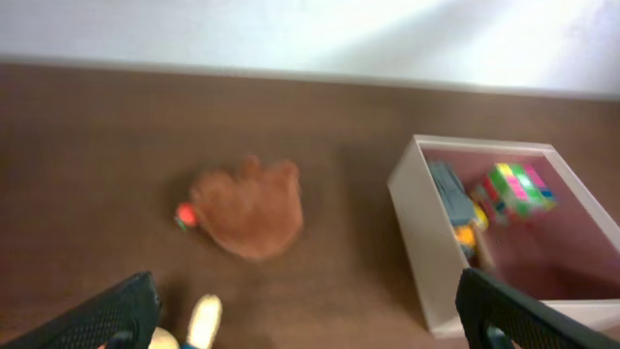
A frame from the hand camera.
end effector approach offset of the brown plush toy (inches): 7
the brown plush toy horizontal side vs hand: left
